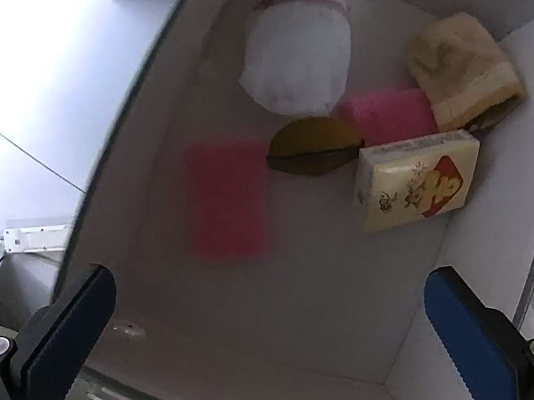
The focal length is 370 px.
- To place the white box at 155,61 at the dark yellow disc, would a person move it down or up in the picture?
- down
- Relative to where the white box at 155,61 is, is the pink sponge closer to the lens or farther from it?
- farther
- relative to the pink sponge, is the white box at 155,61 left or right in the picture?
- left
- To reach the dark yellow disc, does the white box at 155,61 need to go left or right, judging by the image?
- right
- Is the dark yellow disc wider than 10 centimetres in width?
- nope
